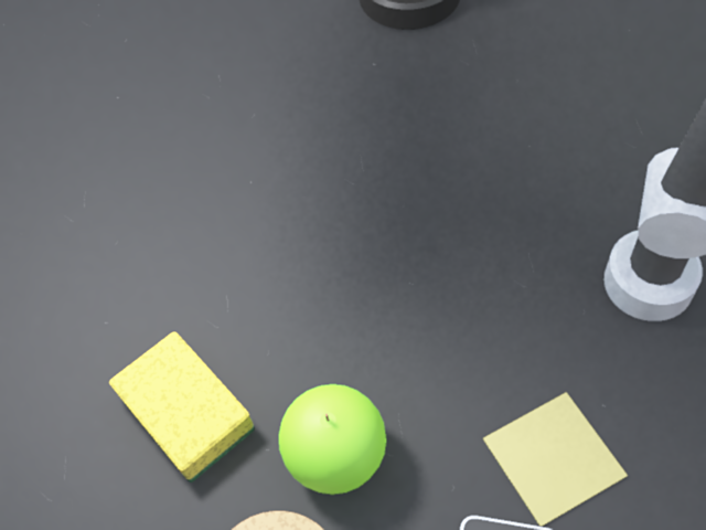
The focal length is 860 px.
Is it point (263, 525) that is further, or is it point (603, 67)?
point (603, 67)

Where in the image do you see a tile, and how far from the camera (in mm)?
[554, 458], 649 mm

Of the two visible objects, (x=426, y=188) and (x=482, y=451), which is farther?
(x=426, y=188)

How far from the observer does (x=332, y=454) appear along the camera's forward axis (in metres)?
0.60

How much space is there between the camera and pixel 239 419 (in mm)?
652

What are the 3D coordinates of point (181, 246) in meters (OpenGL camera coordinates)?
(-0.155, 0.016, -0.778)

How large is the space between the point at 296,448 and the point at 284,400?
0.299 feet

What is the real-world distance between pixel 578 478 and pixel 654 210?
0.20 m

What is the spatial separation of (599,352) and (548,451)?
0.10 meters

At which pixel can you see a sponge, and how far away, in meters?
(183, 406), 0.661 meters

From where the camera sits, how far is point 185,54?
0.91 meters

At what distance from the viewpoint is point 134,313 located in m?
0.74

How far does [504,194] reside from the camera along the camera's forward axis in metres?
0.78

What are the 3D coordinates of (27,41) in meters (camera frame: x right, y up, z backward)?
(-0.354, 0.243, -0.937)

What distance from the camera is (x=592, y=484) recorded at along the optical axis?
2.088 ft

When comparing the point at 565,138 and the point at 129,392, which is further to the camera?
the point at 565,138

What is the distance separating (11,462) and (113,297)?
6.24 inches

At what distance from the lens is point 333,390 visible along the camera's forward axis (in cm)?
62.3

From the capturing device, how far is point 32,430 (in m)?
0.69
